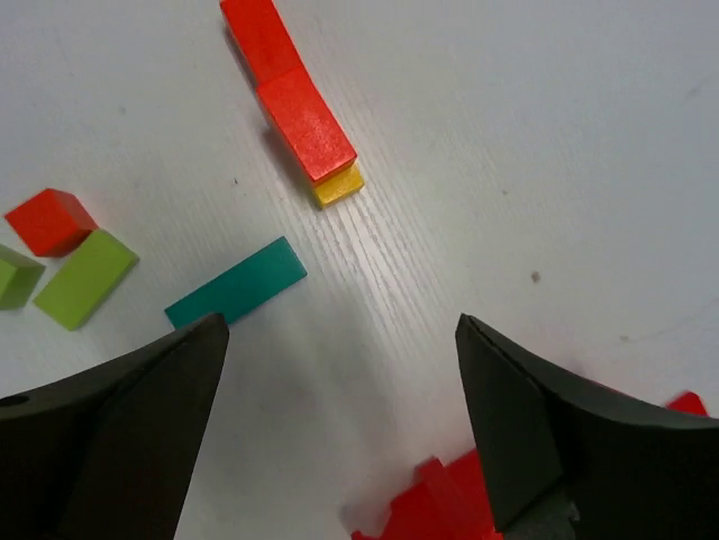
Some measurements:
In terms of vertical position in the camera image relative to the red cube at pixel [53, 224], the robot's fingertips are further down.
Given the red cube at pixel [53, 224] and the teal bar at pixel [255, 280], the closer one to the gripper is the teal bar.
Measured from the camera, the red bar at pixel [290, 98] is 19.9 cm away.
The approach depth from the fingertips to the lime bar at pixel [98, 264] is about 6.4 cm.
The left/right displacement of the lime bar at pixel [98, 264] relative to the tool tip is 12.9 cm to the left.
